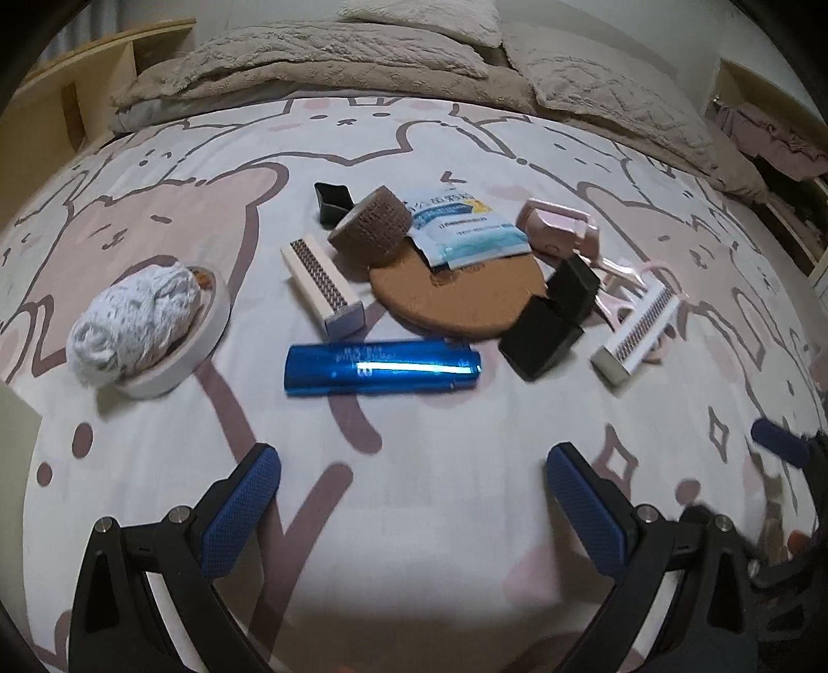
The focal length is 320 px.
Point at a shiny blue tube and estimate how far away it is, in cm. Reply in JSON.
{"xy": [435, 365], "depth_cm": 12.6}
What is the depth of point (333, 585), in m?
0.083
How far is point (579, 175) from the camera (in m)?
0.290
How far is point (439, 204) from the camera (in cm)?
18.8
